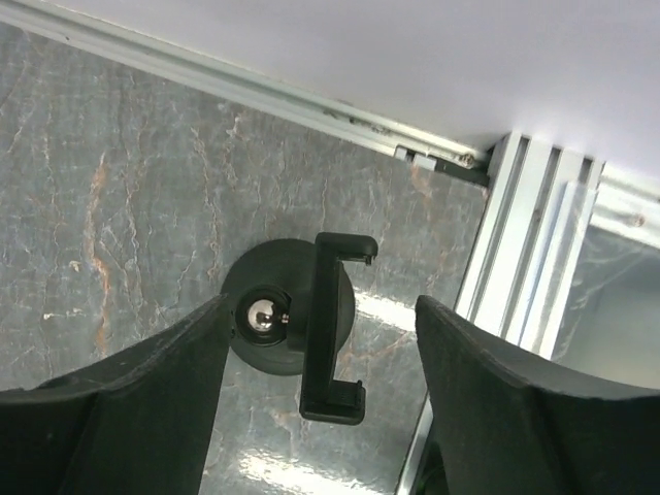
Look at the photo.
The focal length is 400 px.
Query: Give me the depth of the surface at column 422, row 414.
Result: About 13.1 in.
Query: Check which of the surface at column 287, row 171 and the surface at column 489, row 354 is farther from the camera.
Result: The surface at column 287, row 171.
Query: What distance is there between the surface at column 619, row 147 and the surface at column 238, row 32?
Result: About 12.7 in.
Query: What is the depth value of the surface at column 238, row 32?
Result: About 12.8 in.
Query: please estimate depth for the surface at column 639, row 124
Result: About 11.3 in.
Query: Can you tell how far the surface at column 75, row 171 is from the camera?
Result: About 13.9 in.
